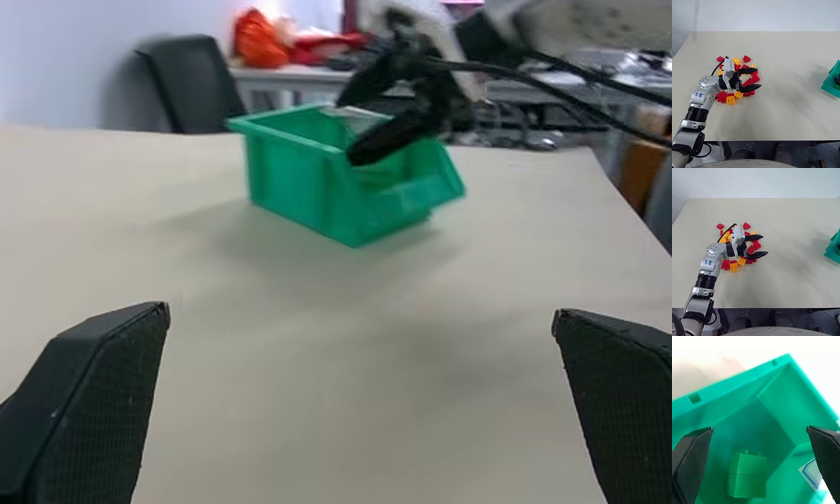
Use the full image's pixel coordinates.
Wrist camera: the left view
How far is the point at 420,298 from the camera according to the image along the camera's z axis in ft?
1.309

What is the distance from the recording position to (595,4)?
347 millimetres

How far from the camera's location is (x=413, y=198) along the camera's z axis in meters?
0.458

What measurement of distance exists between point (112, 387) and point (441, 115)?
0.366 meters

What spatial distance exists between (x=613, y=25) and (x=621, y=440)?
34.2cm

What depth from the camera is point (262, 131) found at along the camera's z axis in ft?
1.561

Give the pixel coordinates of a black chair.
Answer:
[194, 82]

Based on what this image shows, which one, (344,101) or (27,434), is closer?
(27,434)

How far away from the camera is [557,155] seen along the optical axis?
717 millimetres

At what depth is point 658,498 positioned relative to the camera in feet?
0.234

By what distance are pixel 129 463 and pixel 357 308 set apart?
0.308 meters

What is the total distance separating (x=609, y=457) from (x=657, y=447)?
12 mm

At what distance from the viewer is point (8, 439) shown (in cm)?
5.8

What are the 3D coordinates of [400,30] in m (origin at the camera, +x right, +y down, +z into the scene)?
(0.043, -0.149, 0.394)

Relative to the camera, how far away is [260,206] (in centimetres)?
53.8

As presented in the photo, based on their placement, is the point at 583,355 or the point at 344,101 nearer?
the point at 583,355

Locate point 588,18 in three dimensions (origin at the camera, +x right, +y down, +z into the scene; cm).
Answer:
(15.2, -14.1, 35.5)

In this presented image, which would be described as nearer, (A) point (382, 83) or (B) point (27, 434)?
(B) point (27, 434)
